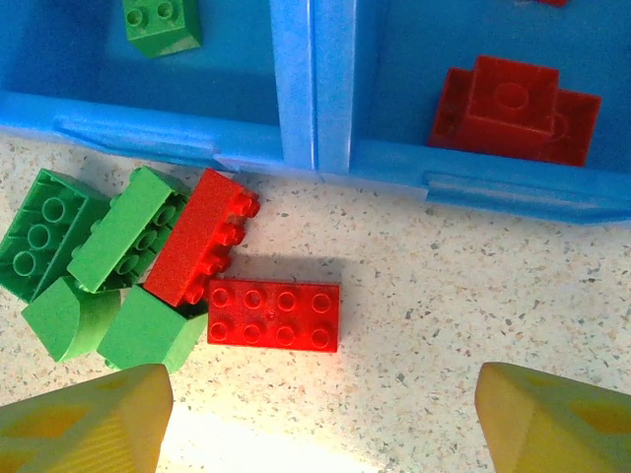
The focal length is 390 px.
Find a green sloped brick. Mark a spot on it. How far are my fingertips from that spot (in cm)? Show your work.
Where the fingertips would meet: pixel (322, 383), depth ≈ 9.3 cm
Green sloped brick: pixel (150, 332), depth ≈ 17.7 cm
Ahead = object depth − fingertip depth = 17.7 − 9.3 = 8.4 cm
Right of the fingertips ≈ -7.8 cm
Down from the fingertips ≈ 0.8 cm
Distance = √(ahead² + right² + down²) = √(8.4² + (-7.8)² + 0.8²) = 11.5 cm
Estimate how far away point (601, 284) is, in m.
0.182
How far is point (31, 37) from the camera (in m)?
0.172
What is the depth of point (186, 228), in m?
0.176
